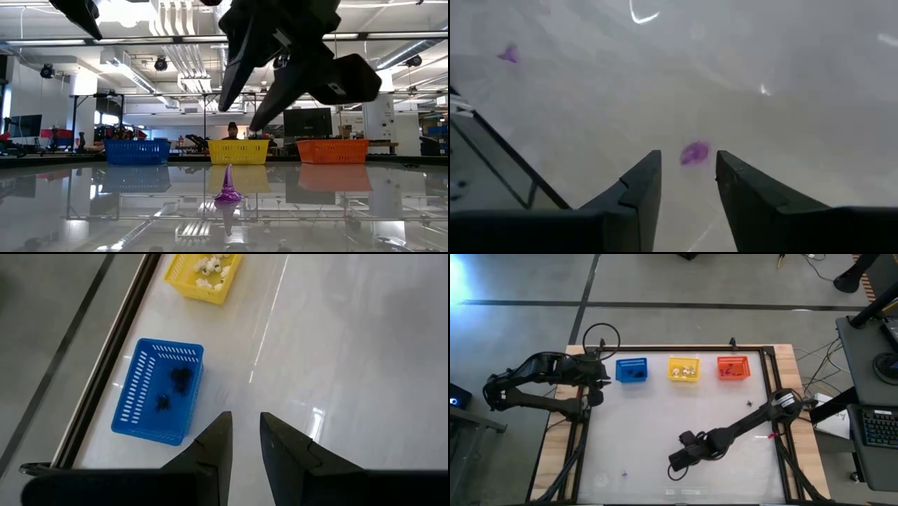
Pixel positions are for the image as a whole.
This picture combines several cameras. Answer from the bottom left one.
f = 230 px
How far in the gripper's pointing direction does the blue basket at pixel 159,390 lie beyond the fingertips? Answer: 27 cm
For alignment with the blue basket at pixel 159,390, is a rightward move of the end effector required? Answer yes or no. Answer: no
